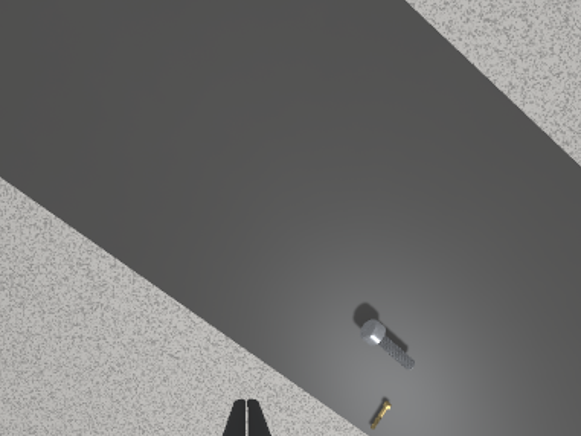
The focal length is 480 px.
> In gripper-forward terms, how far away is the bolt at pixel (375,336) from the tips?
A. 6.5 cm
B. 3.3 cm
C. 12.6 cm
C
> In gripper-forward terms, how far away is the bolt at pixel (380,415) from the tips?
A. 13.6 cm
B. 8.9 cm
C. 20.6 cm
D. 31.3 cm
A
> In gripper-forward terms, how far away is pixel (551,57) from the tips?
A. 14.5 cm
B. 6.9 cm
A
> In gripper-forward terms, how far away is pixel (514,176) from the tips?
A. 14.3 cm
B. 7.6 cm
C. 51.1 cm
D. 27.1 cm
A
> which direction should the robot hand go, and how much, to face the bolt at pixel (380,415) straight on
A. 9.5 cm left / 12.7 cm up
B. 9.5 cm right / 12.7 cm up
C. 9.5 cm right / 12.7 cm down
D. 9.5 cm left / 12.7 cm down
C
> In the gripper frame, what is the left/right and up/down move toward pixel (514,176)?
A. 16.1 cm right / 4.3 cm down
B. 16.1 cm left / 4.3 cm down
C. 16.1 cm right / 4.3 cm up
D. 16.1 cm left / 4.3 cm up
C
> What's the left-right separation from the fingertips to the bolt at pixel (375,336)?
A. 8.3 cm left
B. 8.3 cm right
B
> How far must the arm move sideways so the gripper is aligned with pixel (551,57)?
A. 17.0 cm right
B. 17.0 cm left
A
